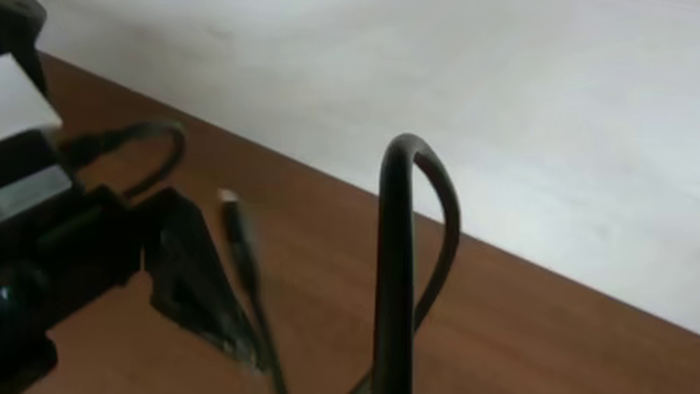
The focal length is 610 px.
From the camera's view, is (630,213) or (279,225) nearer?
(630,213)

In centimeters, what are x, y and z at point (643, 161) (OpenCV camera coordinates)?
(24.3, -3.0, 48.6)

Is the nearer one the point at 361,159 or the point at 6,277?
the point at 6,277

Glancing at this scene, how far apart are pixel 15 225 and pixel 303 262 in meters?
0.519

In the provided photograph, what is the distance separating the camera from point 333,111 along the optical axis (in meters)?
0.677

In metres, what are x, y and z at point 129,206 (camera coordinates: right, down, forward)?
(-0.093, 0.004, 0.265)

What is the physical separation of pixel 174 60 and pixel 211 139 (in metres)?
0.111

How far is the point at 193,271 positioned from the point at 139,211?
0.114 feet

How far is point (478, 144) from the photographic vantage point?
1.913ft

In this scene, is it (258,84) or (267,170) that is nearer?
(258,84)

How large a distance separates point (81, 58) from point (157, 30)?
23.8cm

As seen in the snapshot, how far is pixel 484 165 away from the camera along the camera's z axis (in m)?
0.602

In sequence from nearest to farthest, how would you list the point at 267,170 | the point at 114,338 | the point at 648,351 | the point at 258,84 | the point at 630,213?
the point at 630,213
the point at 648,351
the point at 114,338
the point at 258,84
the point at 267,170

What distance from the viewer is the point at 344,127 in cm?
68.9

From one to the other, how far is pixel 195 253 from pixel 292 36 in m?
0.408

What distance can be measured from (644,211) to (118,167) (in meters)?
0.637

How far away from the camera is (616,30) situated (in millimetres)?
420

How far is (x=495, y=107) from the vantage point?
0.538 meters

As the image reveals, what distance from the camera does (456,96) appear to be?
1.822 feet

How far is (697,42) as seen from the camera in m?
0.393

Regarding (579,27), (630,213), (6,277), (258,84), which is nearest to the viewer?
(6,277)

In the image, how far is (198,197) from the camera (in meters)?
0.771

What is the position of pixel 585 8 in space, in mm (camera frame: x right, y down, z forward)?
(167, -134, 422)
